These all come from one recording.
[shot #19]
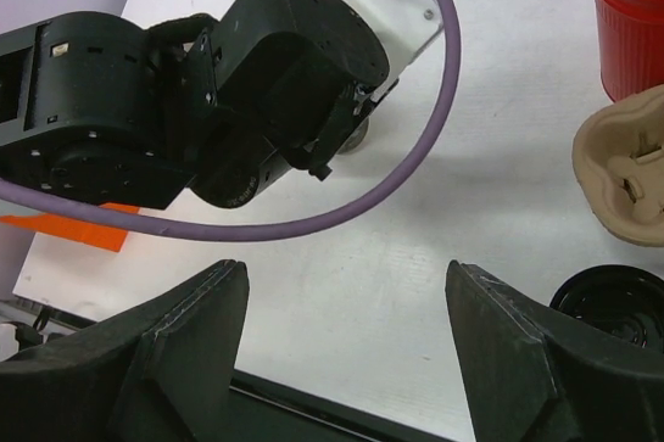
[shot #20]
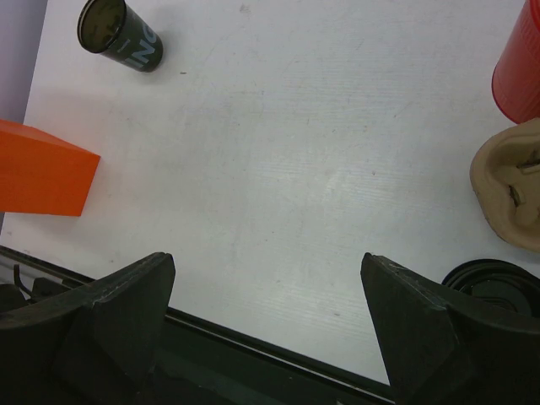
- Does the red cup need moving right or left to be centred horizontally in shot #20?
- Left
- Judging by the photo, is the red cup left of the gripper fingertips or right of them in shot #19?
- Right
